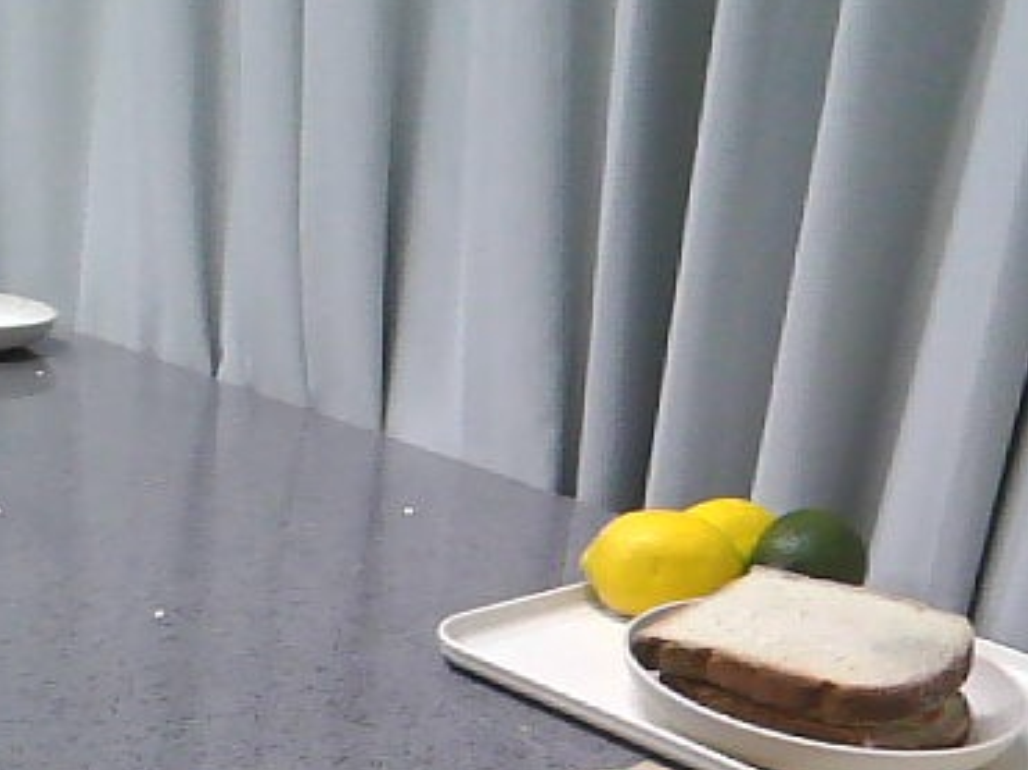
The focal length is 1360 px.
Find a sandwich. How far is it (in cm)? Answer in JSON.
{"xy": [821, 660], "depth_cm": 60.2}
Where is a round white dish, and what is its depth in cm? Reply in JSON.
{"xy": [998, 702], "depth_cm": 66.5}
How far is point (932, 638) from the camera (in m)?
0.621
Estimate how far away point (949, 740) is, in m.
0.609
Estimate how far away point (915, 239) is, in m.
0.862
